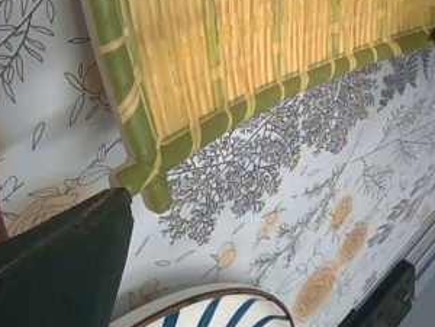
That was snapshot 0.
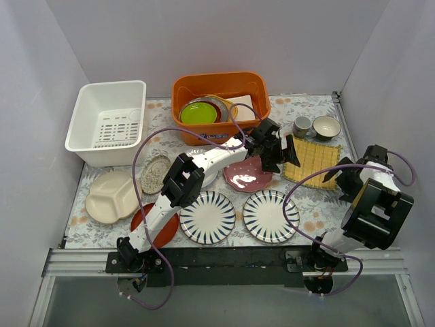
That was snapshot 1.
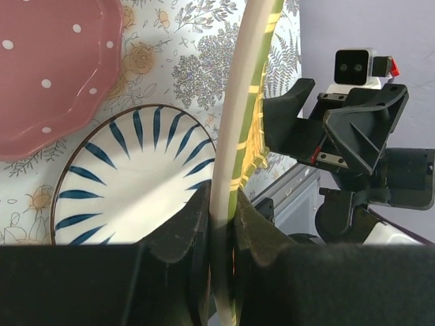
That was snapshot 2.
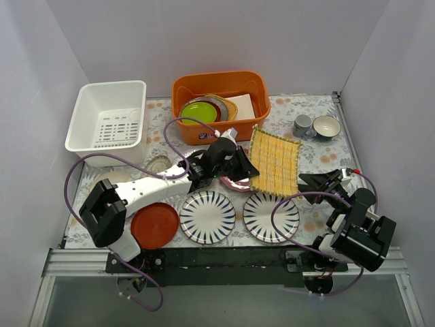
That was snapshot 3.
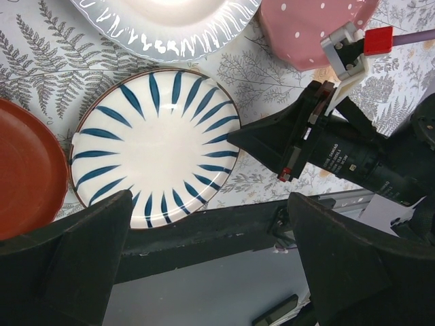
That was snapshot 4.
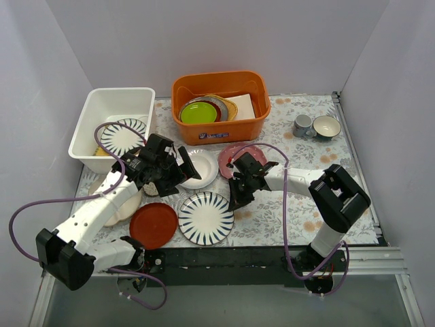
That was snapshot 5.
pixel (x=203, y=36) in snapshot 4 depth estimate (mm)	235
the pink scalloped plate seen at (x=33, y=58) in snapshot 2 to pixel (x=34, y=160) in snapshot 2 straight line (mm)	78
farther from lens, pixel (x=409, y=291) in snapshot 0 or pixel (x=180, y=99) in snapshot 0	pixel (x=409, y=291) in snapshot 0
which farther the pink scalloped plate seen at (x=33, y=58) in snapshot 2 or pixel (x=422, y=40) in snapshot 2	pixel (x=422, y=40) in snapshot 2
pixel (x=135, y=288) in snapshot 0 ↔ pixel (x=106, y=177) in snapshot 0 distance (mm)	57
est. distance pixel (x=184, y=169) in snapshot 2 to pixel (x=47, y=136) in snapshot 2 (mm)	158
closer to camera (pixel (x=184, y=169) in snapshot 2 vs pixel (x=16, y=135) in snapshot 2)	pixel (x=16, y=135) in snapshot 2
